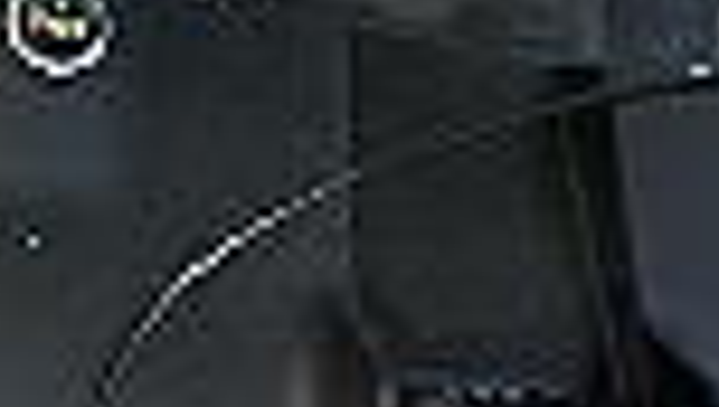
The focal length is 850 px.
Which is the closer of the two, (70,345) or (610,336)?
(70,345)

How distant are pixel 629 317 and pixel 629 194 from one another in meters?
0.08

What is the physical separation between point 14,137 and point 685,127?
44.2 centimetres

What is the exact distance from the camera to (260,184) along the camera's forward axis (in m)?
0.46

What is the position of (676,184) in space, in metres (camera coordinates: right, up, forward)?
(0.204, 0.013, 0.592)

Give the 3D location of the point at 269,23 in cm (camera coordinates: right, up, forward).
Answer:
(-5.3, 10.5, 49.3)

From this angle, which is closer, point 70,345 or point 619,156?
point 70,345

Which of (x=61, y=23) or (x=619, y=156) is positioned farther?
(x=619, y=156)

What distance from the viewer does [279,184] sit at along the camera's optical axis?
464mm

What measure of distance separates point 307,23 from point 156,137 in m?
0.12

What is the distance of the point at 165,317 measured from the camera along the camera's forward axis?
412 millimetres

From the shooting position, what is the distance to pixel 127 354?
1.300 ft

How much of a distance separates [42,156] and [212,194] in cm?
9.0

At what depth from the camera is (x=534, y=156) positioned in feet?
1.96

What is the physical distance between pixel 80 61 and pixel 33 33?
2.8cm

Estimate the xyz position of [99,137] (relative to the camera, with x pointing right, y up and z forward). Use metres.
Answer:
(-0.134, 0.034, 0.424)

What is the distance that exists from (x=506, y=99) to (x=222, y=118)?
0.23 meters

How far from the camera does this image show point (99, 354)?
0.39m

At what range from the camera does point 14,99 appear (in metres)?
0.41

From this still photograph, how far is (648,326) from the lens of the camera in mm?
543

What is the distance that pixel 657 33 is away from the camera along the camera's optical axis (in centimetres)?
99.4
